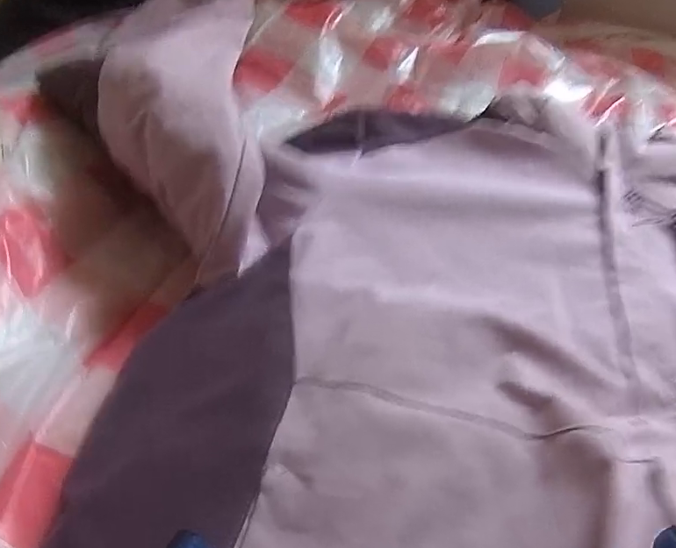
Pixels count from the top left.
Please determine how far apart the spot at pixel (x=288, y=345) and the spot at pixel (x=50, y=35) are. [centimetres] 43.6 cm
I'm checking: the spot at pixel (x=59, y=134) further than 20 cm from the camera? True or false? true
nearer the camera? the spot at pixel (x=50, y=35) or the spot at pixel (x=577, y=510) the spot at pixel (x=577, y=510)
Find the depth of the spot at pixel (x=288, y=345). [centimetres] 26.4 cm
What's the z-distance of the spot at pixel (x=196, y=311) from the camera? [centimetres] 29.4 cm
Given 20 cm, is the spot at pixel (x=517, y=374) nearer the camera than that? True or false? false
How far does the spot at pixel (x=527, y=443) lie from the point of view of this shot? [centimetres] 22.2 cm
